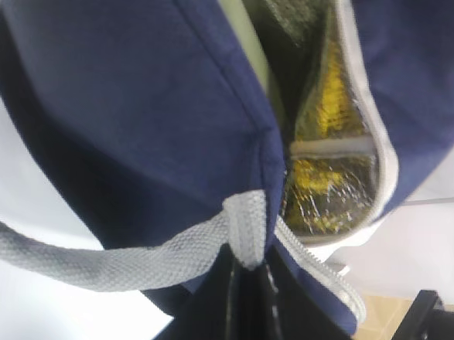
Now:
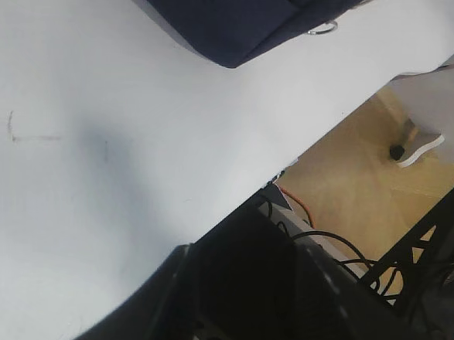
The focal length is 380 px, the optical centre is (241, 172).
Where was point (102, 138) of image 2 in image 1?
[47, 329]
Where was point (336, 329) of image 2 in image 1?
on the gripper
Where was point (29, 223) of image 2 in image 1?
out of view
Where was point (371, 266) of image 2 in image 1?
out of view
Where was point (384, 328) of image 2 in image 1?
on the gripper
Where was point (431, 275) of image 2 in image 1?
out of view
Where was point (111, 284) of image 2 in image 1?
out of view
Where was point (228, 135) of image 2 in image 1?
hidden
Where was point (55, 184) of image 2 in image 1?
out of view
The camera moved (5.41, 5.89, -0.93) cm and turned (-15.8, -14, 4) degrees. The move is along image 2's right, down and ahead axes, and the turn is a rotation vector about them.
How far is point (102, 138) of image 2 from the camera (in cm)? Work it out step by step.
Match in image 1: (47, 329)
Lens distortion: small
Without the rotation = (47, 329) rotated by (15.8, 14, -4) degrees = (168, 216)
Disparity in y = 216 - 138 = 78 px
Pixels from centre = 216 - 172 = 44 px
Depth = (focal length * move down - pixels from centre * move ahead) / disparity = (380 * 5.89 - 44 * (-0.93)) / 78 = (2238.2 - (-40.92)) / 78 = 2279.12 / 78 = 29.2 cm
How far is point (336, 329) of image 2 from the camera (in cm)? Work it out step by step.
Match in image 1: it moves with the camera, so can't triangulate
Depth: about 7.8 cm
